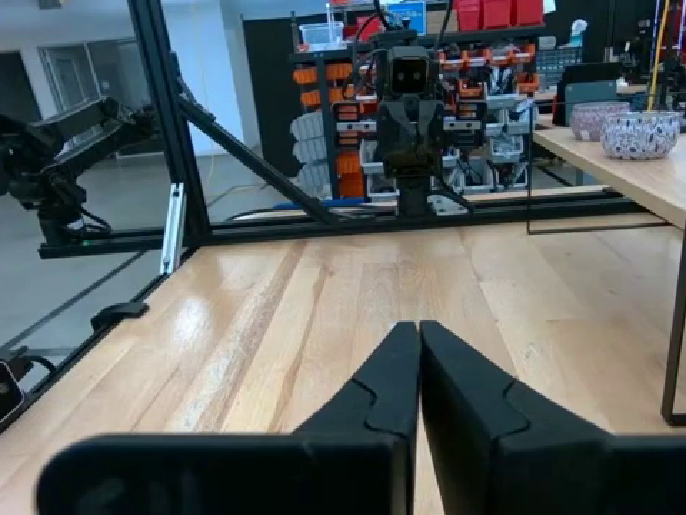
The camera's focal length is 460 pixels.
I want to know how far the spot at x=103, y=439 is from the spot at x=490, y=162. (in mm) Answer in JSON. Answer: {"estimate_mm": 2415}
Which of the spot at x=628, y=132 and the spot at x=490, y=162 is at the greater distance from the camera? Answer in JSON. Answer: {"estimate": "spot at x=490, y=162"}
How far is the spot at x=658, y=180 from where the picture was taken, in mm? Answer in JSON. Answer: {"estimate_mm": 334}
what depth is the spot at x=103, y=439 at
(in mm) Answer in JSON. Answer: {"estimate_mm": 36}
What's the straight distance from the spot at x=658, y=180 over to the spot at x=60, y=252, in mm? Answer in JSON. Answer: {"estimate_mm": 871}
I want to know how far the spot at x=60, y=252 is from the camera. (in mm) Answer in JSON. Answer: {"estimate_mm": 819}
Give me the depth of the spot at x=100, y=153. (in mm) Answer in JSON. Answer: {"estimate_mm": 815}
